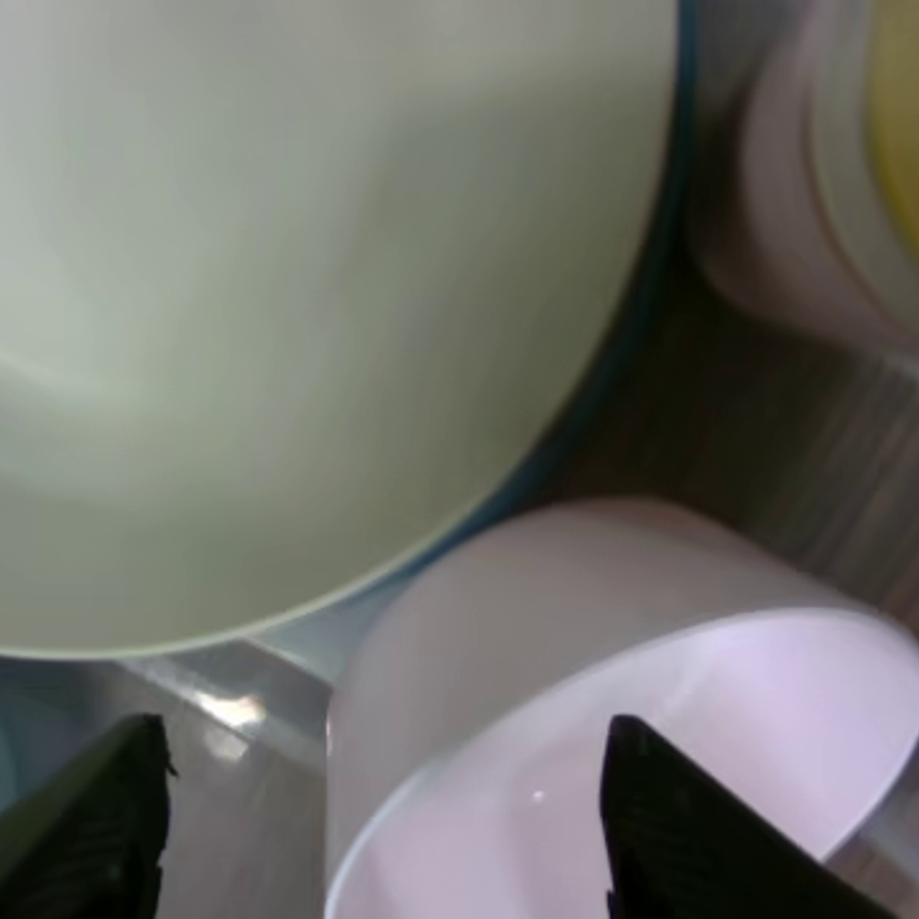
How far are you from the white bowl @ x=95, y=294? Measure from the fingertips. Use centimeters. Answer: 13.8
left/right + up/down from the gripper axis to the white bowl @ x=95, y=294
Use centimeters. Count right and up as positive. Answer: -6.7, 2.2
